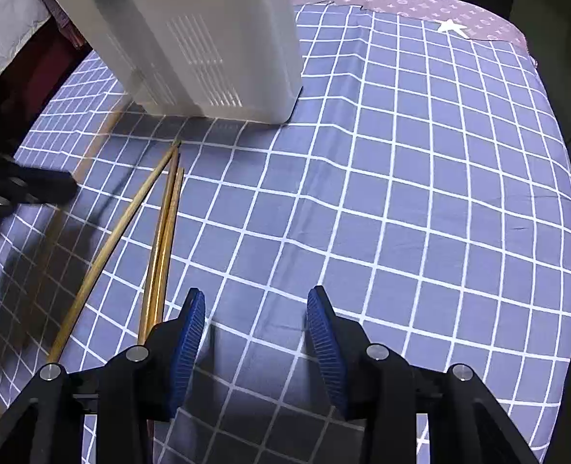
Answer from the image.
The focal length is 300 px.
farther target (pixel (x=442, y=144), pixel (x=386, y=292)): Pixel (x=442, y=144)
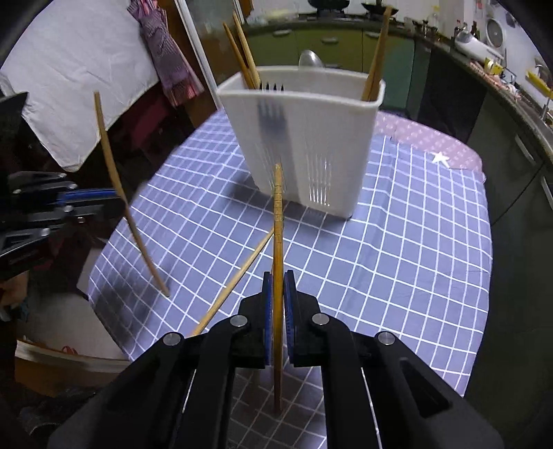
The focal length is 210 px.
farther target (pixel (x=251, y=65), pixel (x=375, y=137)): Pixel (x=375, y=137)
